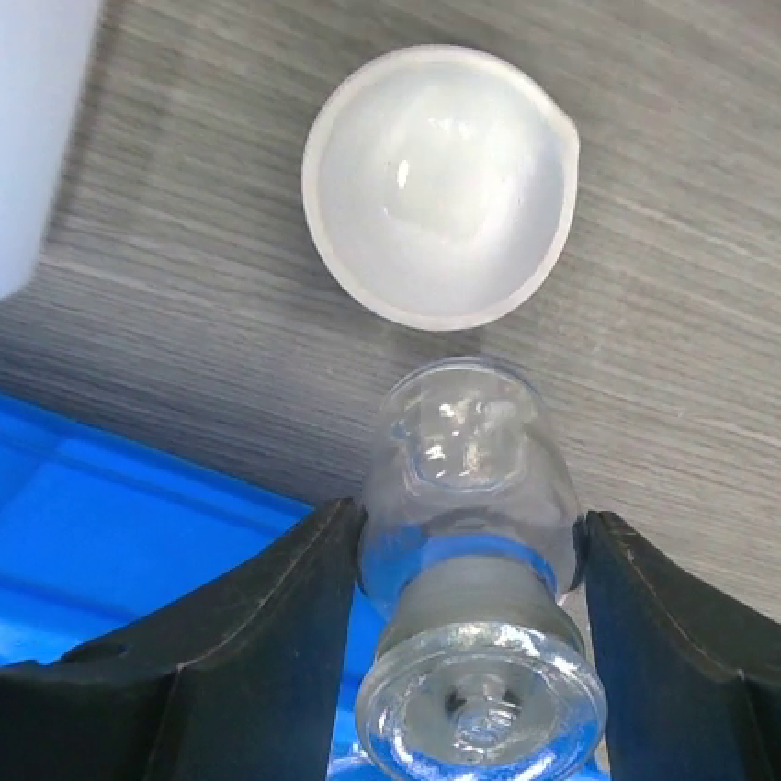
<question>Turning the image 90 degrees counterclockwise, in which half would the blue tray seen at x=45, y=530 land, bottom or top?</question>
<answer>bottom</answer>
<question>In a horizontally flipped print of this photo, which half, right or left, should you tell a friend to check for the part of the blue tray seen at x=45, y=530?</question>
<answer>right</answer>
